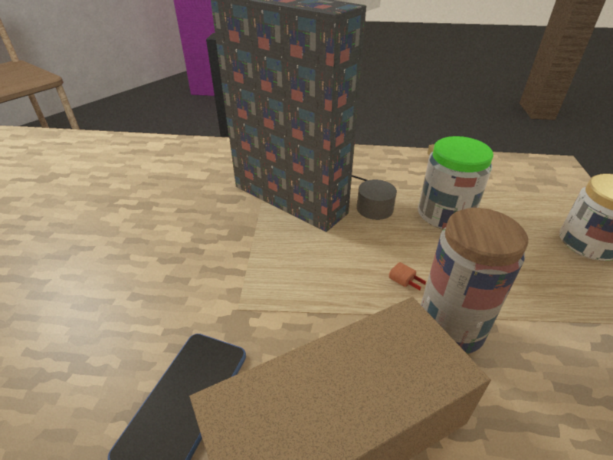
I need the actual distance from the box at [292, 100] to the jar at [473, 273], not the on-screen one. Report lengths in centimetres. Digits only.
30.2
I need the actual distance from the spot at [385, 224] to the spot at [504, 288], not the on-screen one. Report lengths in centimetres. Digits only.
25.8
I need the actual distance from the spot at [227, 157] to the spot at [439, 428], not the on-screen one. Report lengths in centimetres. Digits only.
59.1
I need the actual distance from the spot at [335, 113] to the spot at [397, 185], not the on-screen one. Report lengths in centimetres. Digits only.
25.3
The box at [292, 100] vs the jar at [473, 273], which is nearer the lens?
jar
